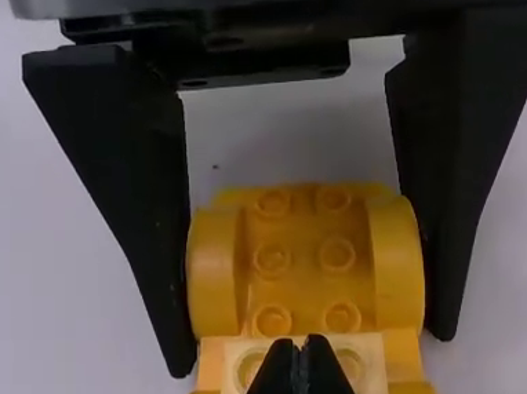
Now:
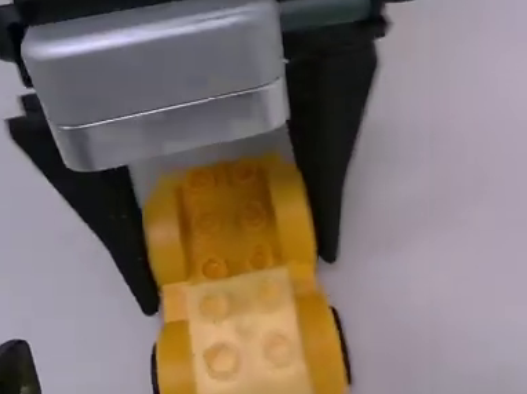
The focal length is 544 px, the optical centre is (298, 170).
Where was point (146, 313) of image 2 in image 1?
[174, 374]
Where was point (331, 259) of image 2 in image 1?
[446, 335]
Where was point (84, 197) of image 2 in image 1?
[108, 188]
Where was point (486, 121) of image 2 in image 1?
out of view
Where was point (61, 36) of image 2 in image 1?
moved
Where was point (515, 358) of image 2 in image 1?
out of view
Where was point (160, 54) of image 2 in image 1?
moved
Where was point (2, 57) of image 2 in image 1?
moved
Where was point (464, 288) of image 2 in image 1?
out of view
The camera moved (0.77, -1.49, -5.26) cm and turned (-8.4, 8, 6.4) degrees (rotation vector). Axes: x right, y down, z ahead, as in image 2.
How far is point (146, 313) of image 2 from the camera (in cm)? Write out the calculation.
Same point in image 1: (174, 374)
Lens distortion: small
With the camera's turn undone = (174, 374) rotated by (8.4, -8, -6.4) degrees = (118, 310)
Shift in x = 118 − 146 = -28 px
Pixels from centre = 118 − 298 = -180 px
Depth = (focal length × move right − pixels from centre × move ahead) / shift = (544 × 0.77 − (-180) × (-5.26)) / (-28) = (418.88 − 946.8) / (-28) = -527.92 / (-28) = 18.9 cm
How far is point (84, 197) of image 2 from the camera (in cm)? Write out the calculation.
Same point in image 1: (108, 188)
Lens distortion: small
With the camera's turn undone = (108, 188) rotated by (8.4, -8, -6.4) degrees = (16, 134)
Shift in x = 16 − 84 = -68 px
Pixels from centre = 16 − 298 = -282 px
Depth = (focal length × move right − pixels from centre × move ahead) / shift = (544 × 0.77 − (-282) × (-5.26)) / (-68) = (418.88 − 1483.32) / (-68) = -1064.44 / (-68) = 15.7 cm
